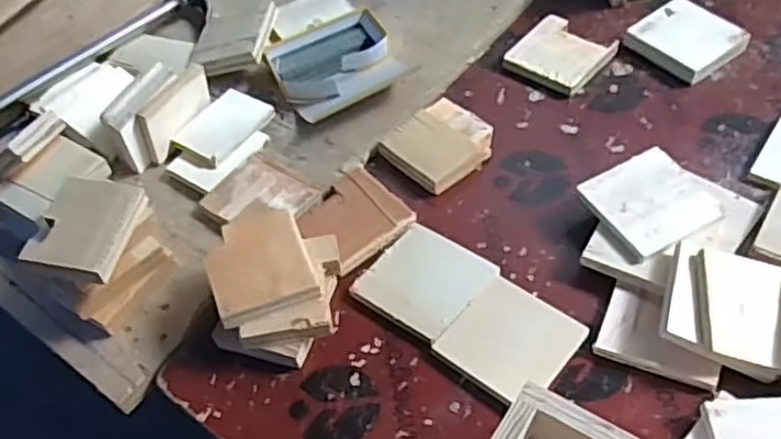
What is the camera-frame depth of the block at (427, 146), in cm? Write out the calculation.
Opposite edges: (403, 174), (478, 117)
Physical span across the view ≈ 9.3 cm
Apparent span = sqrt((478 - 403)^2 + (174 - 117)^2) = 94 px
Focal length ≈ 710 px
Distance from the camera = focal length * physical span / apparent span = 710 * 9.3 / 94 = 70.2 cm
